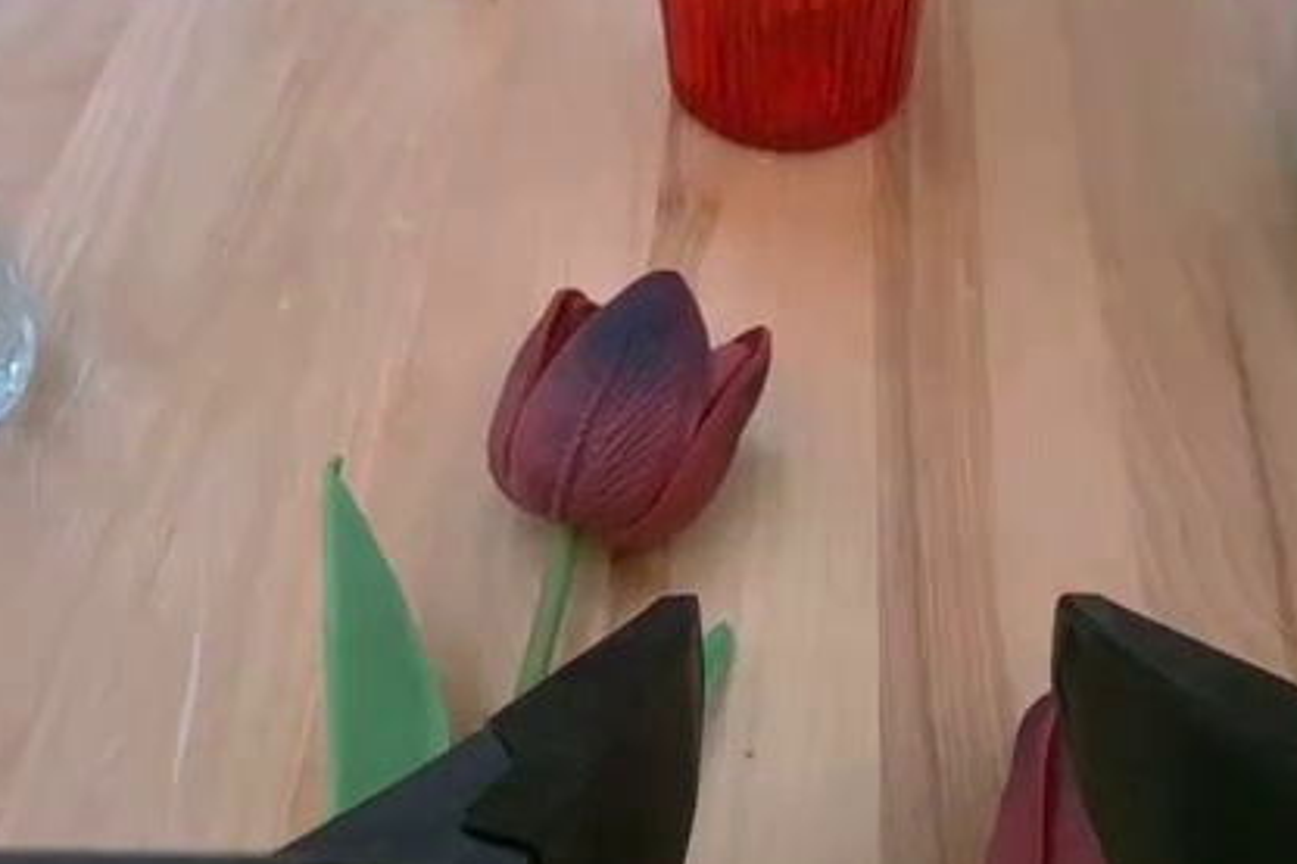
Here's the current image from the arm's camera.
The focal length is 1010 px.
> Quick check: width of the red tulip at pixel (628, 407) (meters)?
Approx. 0.043 m.
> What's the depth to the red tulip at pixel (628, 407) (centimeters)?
Approx. 16.5 cm.
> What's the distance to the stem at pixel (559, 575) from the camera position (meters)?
Approx. 0.181 m.
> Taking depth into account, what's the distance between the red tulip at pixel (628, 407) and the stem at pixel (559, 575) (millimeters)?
Approx. 36 mm.
